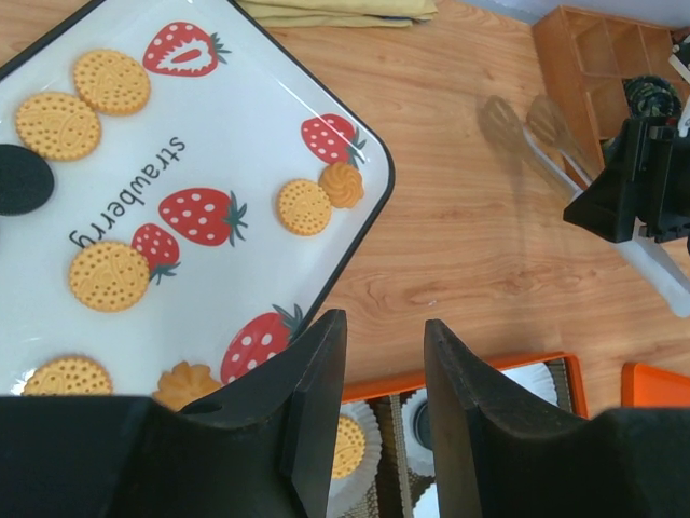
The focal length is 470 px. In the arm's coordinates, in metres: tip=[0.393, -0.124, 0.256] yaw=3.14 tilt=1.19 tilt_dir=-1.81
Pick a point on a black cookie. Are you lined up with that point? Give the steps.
Black cookie: pixel (9, 180)
Where the gripper would land, going straight down: (229, 354)
Offset right in the image ≈ -0.150 m
Offset up in the image ≈ 0.101 m
Image right, in the arm's axes = (cos(yaw), sin(yaw)) = (cos(3.14), sin(3.14)) = (-1.000, 0.002)
Image up, in the arm's axes = (-sin(yaw), cos(yaw)) = (-0.002, -1.000)
Move = offset right × image right + offset up × image up = -0.150 × (-1.000, 0.002) + 0.101 × (-0.002, -1.000) = (0.150, -0.101) m
New position = tip + move = (0.393, -0.124) + (0.150, -0.101) = (0.543, -0.225) m
Length of the move = √(0.150² + (-0.101)²) = 0.181 m
Lined up (within 0.02 m)? 0.181 ≥ 0.02, so no
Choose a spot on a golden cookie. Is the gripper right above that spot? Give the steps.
Golden cookie: pixel (108, 274)
Where the gripper would land, going straight down: (229, 354)
Offset right in the image ≈ -0.087 m
Offset up in the image ≈ 0.048 m
Image right, in the arm's axes = (cos(yaw), sin(yaw)) = (cos(3.14), sin(3.14)) = (-1.000, 0.002)
Image up, in the arm's axes = (-sin(yaw), cos(yaw)) = (-0.002, -1.000)
Move = offset right × image right + offset up × image up = -0.087 × (-1.000, 0.002) + 0.048 × (-0.002, -1.000) = (0.087, -0.048) m
New position = tip + move = (0.393, -0.124) + (0.087, -0.048) = (0.480, -0.172) m
Length of the move = √(0.087² + (-0.048)²) = 0.099 m
Lined up (within 0.02 m)? 0.099 ≥ 0.02, so no
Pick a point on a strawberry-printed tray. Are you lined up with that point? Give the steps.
Strawberry-printed tray: pixel (240, 128)
Where the gripper would land, going straight down: (229, 354)
Offset right in the image ≈ -0.010 m (measured in the arm's xy plane; from this camera angle, the point appears right of the landing spot)
Offset up in the image ≈ 0.183 m
Image right, in the arm's axes = (cos(yaw), sin(yaw)) = (cos(3.14), sin(3.14)) = (-1.000, 0.002)
Image up, in the arm's axes = (-sin(yaw), cos(yaw)) = (-0.002, -1.000)
Move = offset right × image right + offset up × image up = -0.010 × (-1.000, 0.002) + 0.183 × (-0.002, -1.000) = (0.010, -0.183) m
New position = tip + move = (0.393, -0.124) + (0.010, -0.183) = (0.403, -0.307) m
Length of the move = √(0.010² + (-0.183)²) = 0.183 m
Lined up (within 0.02 m)? 0.183 ≥ 0.02, so no
